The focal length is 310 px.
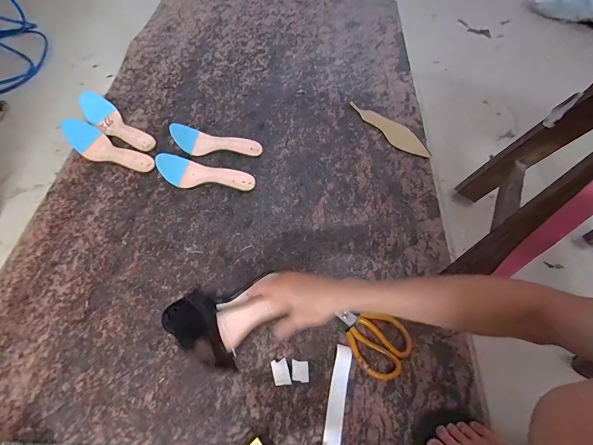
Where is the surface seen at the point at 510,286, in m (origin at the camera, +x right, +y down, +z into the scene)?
(0.259, 0.077, 0.375)

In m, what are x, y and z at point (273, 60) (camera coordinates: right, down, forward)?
(-0.074, -0.518, 0.991)

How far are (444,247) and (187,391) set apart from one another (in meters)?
0.587

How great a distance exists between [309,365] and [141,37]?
3.681ft

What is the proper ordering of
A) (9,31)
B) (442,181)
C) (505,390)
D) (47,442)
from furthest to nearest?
(9,31) → (442,181) → (505,390) → (47,442)

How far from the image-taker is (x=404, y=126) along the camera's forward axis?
858 mm

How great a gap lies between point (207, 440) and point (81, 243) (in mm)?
461

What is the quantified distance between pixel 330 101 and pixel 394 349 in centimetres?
68.4

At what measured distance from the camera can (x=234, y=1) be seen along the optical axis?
1.185 metres

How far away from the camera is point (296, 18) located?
1.131m

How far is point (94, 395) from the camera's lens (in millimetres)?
511

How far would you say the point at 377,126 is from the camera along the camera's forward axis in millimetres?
862

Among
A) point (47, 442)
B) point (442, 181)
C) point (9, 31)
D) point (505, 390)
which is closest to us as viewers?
point (47, 442)

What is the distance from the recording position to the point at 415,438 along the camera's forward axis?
49.8cm

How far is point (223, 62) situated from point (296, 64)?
0.233 meters

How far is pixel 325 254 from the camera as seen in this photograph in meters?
0.660

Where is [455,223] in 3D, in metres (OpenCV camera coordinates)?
(0.367, 0.003, 0.716)

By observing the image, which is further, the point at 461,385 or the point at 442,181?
the point at 442,181

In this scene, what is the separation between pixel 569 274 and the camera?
690 mm

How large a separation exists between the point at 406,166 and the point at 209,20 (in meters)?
0.881

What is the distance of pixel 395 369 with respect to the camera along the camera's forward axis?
55.1cm

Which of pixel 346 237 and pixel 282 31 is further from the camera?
pixel 282 31
